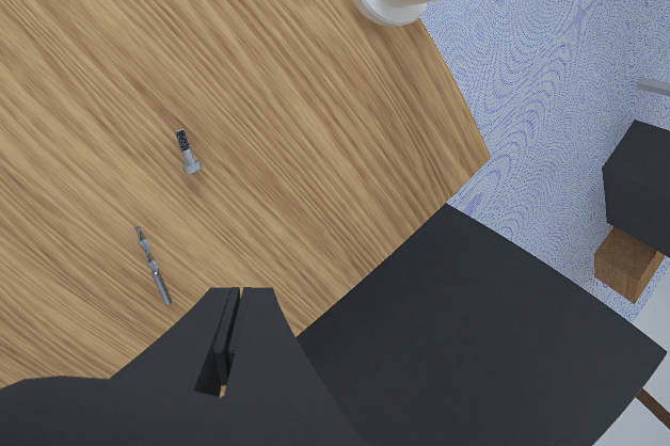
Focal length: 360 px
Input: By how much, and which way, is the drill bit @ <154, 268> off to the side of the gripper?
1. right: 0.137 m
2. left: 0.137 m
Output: 2
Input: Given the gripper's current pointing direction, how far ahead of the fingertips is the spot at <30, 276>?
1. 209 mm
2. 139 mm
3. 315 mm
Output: 1
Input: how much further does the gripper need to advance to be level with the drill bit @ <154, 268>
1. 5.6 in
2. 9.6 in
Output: 2
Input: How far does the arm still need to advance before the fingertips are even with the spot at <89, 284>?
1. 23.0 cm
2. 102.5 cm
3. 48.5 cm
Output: 1
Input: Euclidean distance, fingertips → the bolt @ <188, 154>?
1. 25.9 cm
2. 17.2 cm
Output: 1
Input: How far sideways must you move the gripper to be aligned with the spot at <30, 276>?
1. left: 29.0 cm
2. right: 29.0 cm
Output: 1
